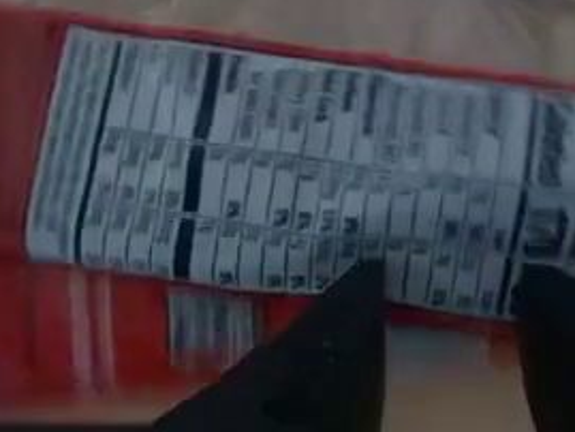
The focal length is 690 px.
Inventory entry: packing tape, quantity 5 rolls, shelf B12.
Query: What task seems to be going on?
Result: Picking up a red package
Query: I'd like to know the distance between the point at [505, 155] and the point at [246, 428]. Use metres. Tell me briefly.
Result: Approximately 0.066 m.
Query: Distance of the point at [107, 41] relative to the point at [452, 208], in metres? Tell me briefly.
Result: It's about 0.063 m.
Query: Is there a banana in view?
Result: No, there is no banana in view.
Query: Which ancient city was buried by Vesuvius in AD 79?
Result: Pompeii was buried by the eruption of Vesuvius in AD 79.
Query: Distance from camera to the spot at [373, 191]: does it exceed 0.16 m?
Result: Nope.
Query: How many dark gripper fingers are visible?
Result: Two
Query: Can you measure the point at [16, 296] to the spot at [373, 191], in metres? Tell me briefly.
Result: Approximately 0.061 m.
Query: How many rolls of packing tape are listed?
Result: The entry lists 5 rolls of packing tape.
